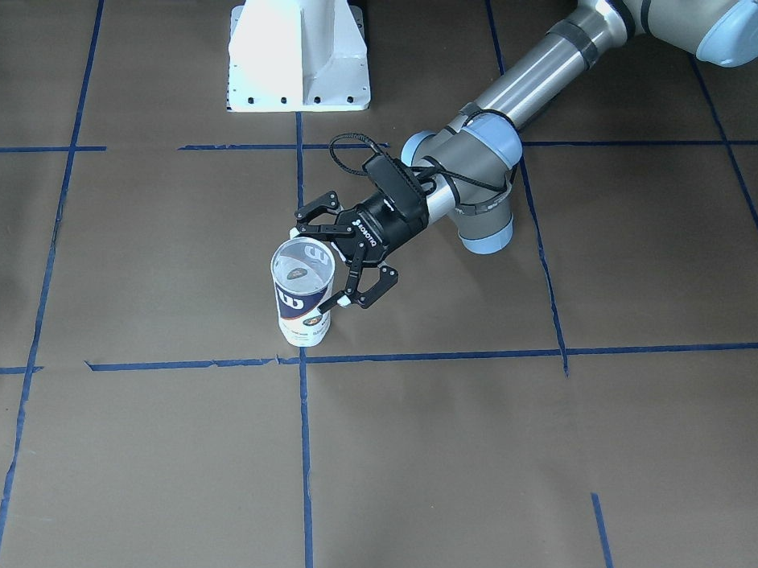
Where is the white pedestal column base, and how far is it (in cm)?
(285, 55), 99.8 cm
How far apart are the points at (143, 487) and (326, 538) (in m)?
0.26
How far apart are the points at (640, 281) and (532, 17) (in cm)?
61.2
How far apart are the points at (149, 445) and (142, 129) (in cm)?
56.1
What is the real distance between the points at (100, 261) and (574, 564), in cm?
81.4
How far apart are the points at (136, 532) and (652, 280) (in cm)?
87.3
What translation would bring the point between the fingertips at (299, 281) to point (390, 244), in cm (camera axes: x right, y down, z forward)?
11.1, -4.5, -1.6
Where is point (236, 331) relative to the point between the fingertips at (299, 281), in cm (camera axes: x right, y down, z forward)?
-10.9, 7.3, 16.0
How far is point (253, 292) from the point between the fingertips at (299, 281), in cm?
20.8
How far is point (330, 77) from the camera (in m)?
1.04
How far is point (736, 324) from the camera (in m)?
0.89
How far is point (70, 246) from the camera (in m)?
0.89
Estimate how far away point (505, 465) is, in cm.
78.4
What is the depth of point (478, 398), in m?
0.82
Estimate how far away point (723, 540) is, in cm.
75.5
